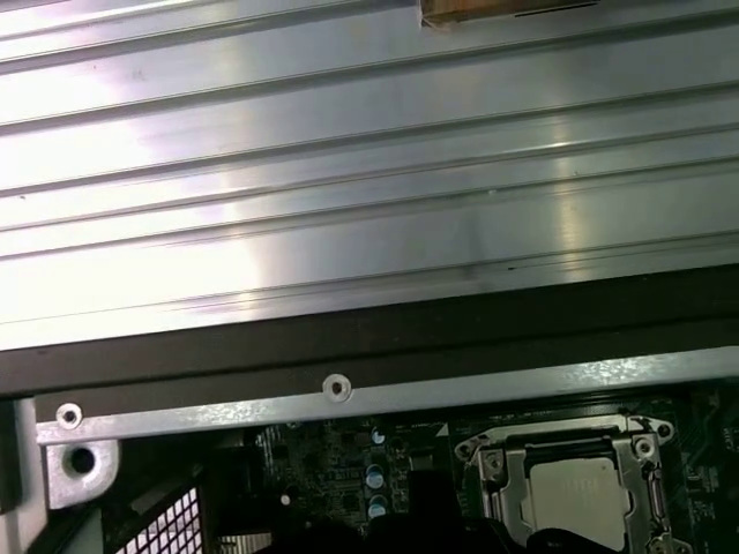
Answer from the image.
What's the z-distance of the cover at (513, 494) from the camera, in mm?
212 millimetres
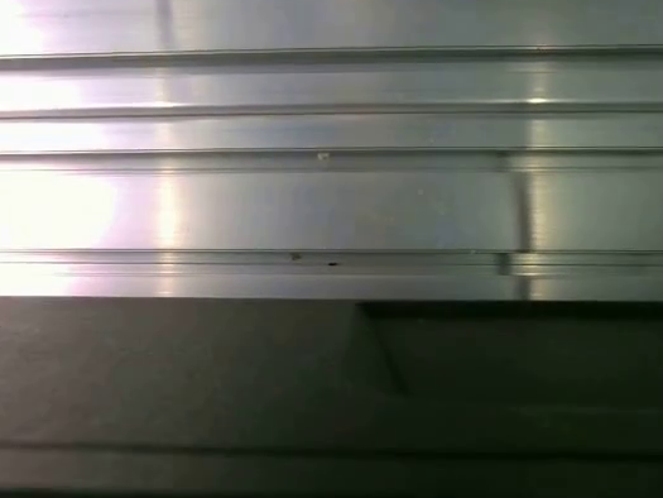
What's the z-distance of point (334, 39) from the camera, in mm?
201 millimetres
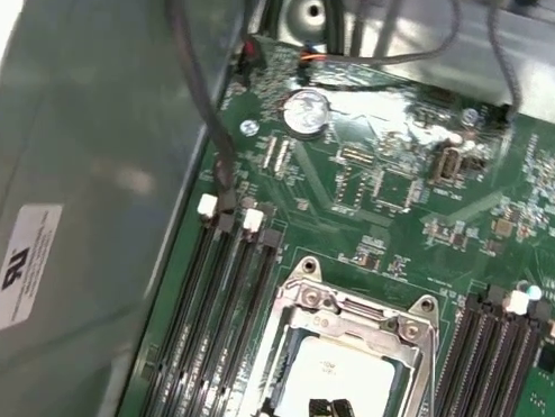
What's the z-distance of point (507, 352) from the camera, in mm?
192 millimetres
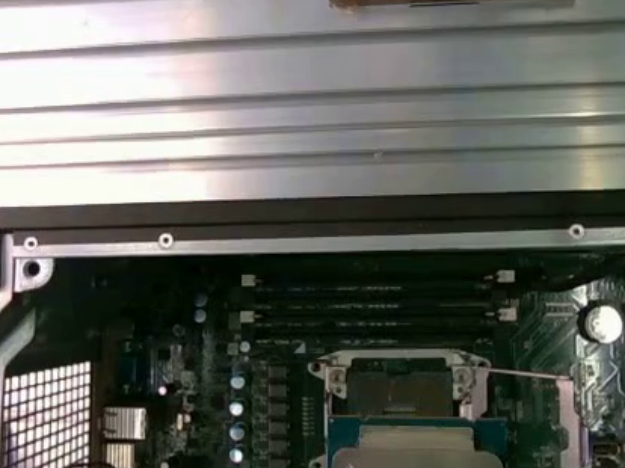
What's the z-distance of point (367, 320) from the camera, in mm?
343 millimetres
